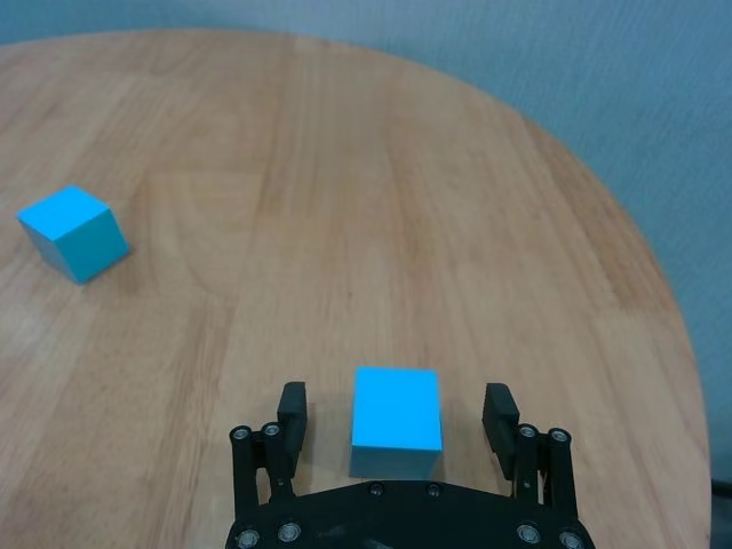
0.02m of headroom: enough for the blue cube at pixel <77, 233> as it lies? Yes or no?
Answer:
no
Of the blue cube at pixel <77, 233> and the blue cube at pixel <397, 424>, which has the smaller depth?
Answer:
the blue cube at pixel <397, 424>
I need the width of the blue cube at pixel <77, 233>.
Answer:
0.042m
